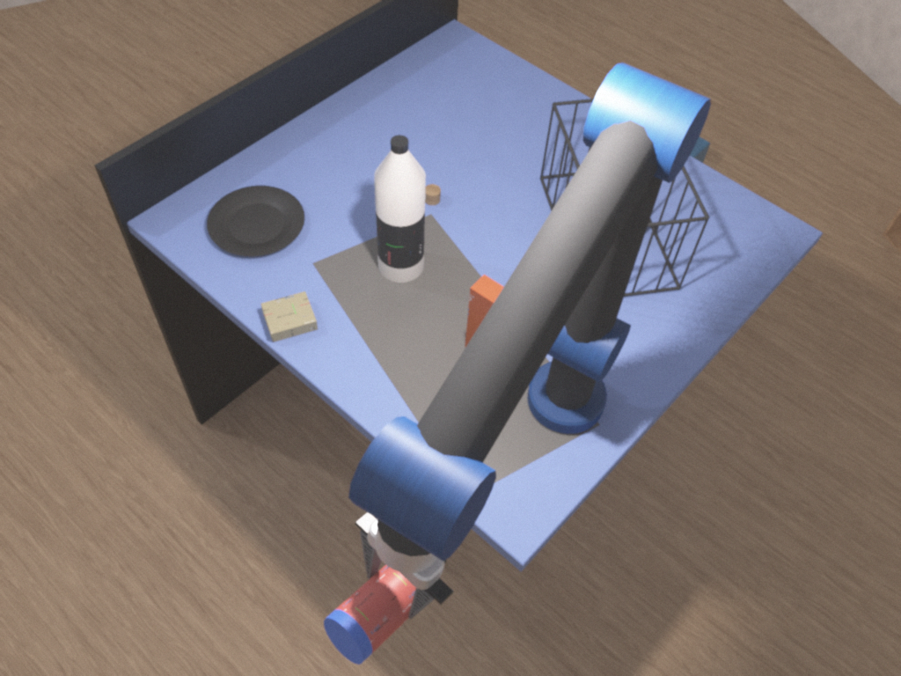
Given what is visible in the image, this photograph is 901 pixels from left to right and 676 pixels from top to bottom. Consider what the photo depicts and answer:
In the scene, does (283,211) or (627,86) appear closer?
(627,86)

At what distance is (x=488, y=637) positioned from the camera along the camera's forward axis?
202.0 cm

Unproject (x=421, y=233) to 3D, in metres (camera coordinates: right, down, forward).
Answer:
(-0.052, -0.189, 1.547)

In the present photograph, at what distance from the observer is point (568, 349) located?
4.232 ft

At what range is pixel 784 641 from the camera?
80.38 inches

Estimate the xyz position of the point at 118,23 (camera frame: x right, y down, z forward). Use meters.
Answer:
(-1.300, -1.231, 3.340)

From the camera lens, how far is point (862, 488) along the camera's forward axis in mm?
2287

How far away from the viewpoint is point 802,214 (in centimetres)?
287.6

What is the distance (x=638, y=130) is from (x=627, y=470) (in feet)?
4.90

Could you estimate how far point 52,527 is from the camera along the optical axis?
213.6 cm

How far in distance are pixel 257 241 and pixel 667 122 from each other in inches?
37.58

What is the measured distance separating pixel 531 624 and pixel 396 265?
3.231ft

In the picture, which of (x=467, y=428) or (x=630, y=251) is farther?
(x=630, y=251)

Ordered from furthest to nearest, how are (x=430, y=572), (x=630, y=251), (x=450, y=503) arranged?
1. (x=630, y=251)
2. (x=430, y=572)
3. (x=450, y=503)

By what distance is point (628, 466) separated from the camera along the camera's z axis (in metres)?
2.30

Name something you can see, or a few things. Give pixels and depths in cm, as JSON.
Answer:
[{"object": "box", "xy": [289, 316], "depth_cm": 153.3}, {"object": "cylinder", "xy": [432, 194], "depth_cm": 172.2}]

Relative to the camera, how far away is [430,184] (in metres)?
1.74

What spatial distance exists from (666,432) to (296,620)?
1.10 m
